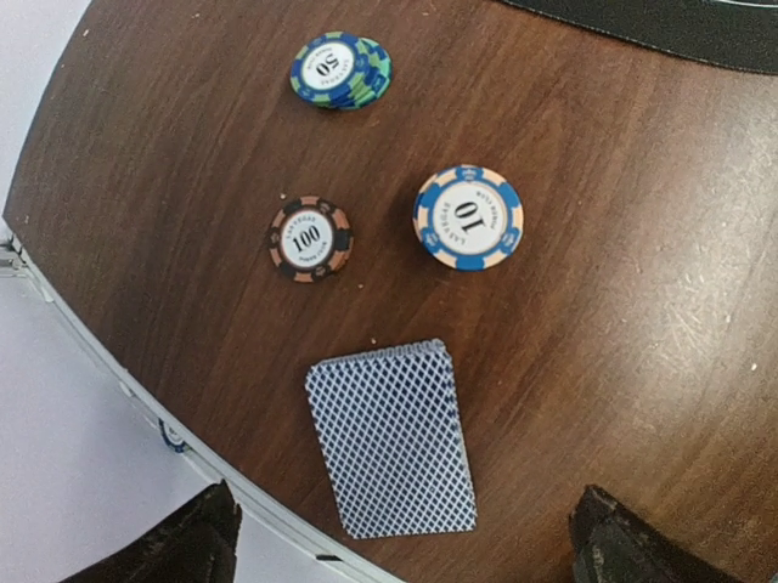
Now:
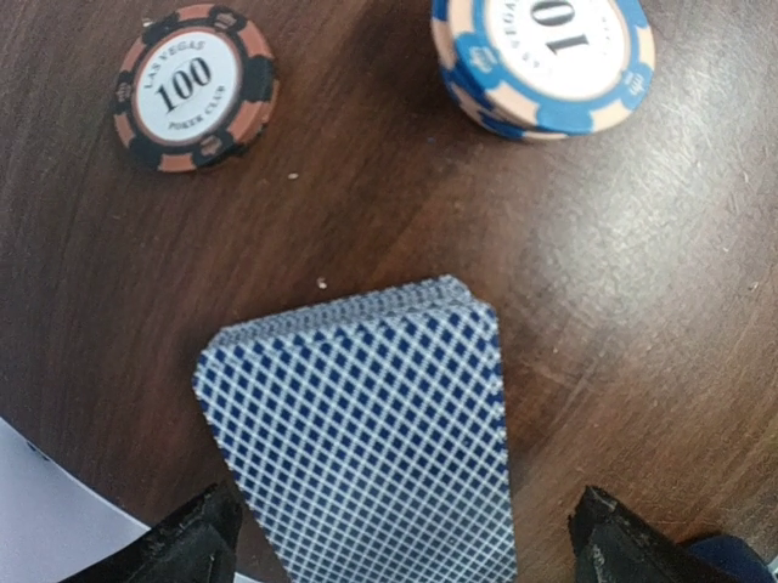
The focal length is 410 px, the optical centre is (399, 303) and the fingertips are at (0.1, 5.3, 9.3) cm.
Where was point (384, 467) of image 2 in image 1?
[394, 434]
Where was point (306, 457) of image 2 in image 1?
[356, 425]
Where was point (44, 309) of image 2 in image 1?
[216, 343]
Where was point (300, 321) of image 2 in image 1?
[360, 357]
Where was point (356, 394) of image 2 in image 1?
[382, 392]
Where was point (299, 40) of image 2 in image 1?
[362, 215]
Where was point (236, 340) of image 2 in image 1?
[328, 363]
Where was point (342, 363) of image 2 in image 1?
[376, 376]
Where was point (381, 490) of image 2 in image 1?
[392, 447]
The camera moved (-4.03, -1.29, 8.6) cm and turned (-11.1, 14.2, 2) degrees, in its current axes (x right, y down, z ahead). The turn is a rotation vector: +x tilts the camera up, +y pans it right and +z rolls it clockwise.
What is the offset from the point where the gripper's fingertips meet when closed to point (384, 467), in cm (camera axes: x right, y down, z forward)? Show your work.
Match in image 1: (394, 434)
Lens distortion: small
With the camera's turn undone = (394, 434) rotated by (11.1, -14.2, -2) degrees = (295, 355)
Shift in y = 355 - 467 = -112 px
Pixels from centre = 355 - 303 = 52 px
Depth = (focal length * move down - pixels from centre * move ahead) / shift = (410 * (-1.29) - 52 * 8.6) / (-112) = (-528.9 - 447.2) / (-112) = -976.1 / (-112) = 8.7 cm
Right of the camera ~ -0.3 cm
Down from the camera ~ 3.7 cm
Offset = (right, down, depth) - fingertips = (-0.3, 3.7, 8.7) - (0.1, 5.3, 9.3) = (-0.4, -1.6, -0.6) cm
If I closed now, would that point be between the fingertips? maybe
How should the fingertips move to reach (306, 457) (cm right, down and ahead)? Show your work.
Match in image 1: (356, 425)
Lens distortion: small
With the camera's turn undone = (356, 425) rotated by (11.1, -14.2, -2) degrees = (255, 350)
Shift in y = 350 - 457 = -107 px
Pixels from centre = 350 - 303 = 47 px
Depth = (focal length * move down - pixels from centre * move ahead) / shift = (410 * (-1.29) - 47 * 8.6) / (-107) = (-528.9 - 404.2) / (-107) = -933.1 / (-107) = 8.7 cm
Right of the camera ~ -2.1 cm
Down from the camera ~ 3.5 cm
Offset = (right, down, depth) - fingertips = (-2.1, 3.5, 8.7) - (0.1, 5.3, 9.3) = (-2.2, -1.8, -0.6) cm
If I closed now, would that point be between the fingertips? no
